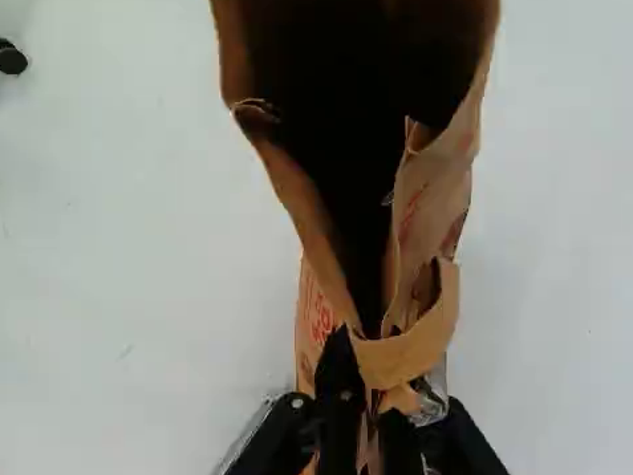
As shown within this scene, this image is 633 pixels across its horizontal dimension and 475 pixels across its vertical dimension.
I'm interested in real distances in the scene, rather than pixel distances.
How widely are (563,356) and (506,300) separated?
0.208m

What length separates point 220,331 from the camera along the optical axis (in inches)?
33.23

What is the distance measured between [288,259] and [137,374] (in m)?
0.499

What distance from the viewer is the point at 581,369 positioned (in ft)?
2.230

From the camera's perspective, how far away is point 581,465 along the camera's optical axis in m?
0.655

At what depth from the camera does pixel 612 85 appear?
734 millimetres

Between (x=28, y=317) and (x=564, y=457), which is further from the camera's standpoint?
(x=28, y=317)

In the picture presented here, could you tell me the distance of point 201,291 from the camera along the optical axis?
86.0 centimetres

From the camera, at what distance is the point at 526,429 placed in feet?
2.264

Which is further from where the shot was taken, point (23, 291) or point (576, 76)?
point (23, 291)

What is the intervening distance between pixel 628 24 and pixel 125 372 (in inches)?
63.19

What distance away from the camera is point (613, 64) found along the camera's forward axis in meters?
0.738

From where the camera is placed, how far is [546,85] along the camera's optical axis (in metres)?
0.761

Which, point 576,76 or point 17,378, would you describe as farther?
point 17,378

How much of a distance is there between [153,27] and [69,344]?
0.851 metres

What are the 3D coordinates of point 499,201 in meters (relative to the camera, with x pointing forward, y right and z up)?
(0.754, 0.465, 0.094)

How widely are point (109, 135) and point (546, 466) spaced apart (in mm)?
1418

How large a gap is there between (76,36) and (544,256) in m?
1.340

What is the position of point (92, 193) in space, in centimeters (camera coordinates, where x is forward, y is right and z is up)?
(92.2, -56.8, 10.7)

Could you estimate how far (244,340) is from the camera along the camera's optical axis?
832 millimetres

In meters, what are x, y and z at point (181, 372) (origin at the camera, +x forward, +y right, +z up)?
(0.853, -0.348, -0.354)
